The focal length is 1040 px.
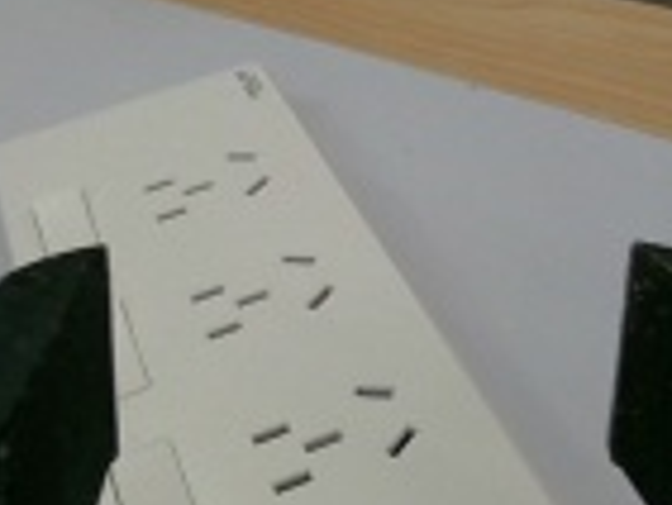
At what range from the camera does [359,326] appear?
0.229 m

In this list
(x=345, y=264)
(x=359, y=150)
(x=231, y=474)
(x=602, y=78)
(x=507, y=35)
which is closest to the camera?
(x=231, y=474)

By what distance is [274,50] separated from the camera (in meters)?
0.355

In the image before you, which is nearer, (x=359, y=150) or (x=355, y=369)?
(x=355, y=369)

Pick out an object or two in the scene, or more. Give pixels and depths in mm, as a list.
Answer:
- white power strip [321, 474]: 202 mm

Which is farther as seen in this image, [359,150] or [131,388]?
[359,150]

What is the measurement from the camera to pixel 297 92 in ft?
1.101

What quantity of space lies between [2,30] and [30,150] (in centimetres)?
11.8

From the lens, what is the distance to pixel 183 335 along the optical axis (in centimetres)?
23.2

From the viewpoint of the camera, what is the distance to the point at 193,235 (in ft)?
0.838

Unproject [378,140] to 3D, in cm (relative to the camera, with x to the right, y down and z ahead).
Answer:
(1.2, -3.4, 31.4)

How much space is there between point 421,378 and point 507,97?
0.132 meters

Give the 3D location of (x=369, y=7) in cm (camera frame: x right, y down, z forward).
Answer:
(1.2, -9.6, 40.7)

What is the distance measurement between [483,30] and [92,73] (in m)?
0.144

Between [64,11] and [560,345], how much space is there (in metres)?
0.238

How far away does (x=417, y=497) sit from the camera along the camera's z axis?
19.7cm

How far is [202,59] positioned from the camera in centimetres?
35.7

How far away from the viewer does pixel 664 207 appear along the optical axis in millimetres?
281
